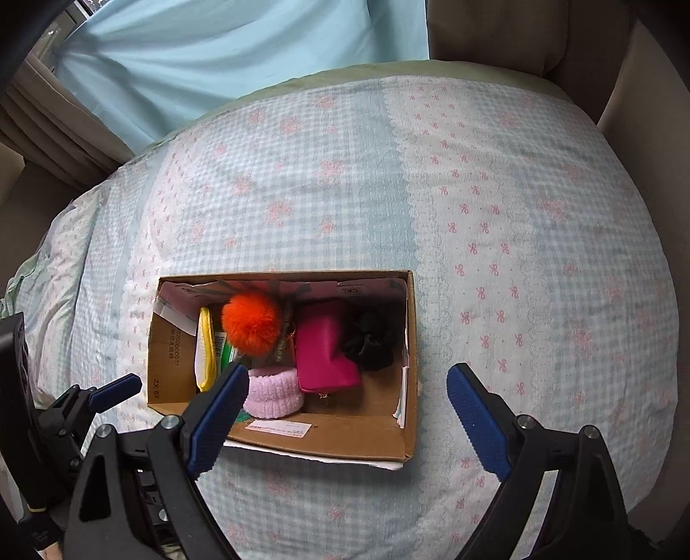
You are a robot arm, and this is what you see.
[request] Of the point at x=371, y=103 and the point at x=481, y=197, is the latter farther from the camera?
[reply] no
[request] Which sits further from the lens, the point at x=156, y=206 or the point at x=381, y=348?
[reply] In terms of distance to the camera, between the point at x=381, y=348 and the point at x=156, y=206 the larger belongs to the point at x=156, y=206.
[request] The point at x=120, y=269: more than 0.8 m from the lens or not?
[reply] no
[request] What's the length of the vector from the point at x=381, y=348 to the point at x=156, y=206? In meters, please.
[reply] A straight line from the point at x=381, y=348 to the point at x=156, y=206 would be 0.594 m long.
[request] Okay, the point at x=238, y=237 versus the point at x=435, y=388: which one's closer to the camera?
[reply] Of the point at x=238, y=237 and the point at x=435, y=388, the camera is closer to the point at x=435, y=388.
